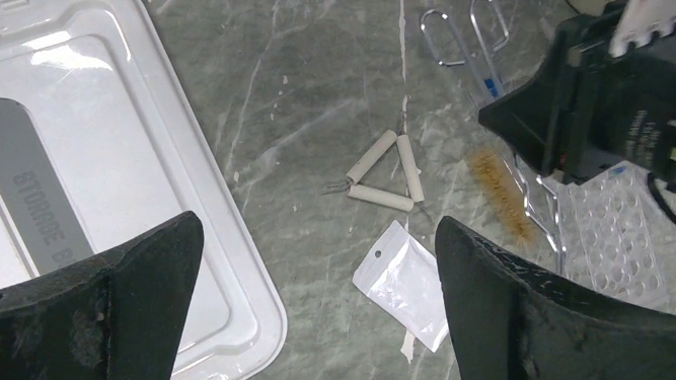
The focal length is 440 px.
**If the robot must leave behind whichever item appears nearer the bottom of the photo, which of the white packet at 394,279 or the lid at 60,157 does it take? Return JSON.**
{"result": "the lid"}

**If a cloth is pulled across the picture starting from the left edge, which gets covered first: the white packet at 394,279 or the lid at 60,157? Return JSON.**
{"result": "the lid"}

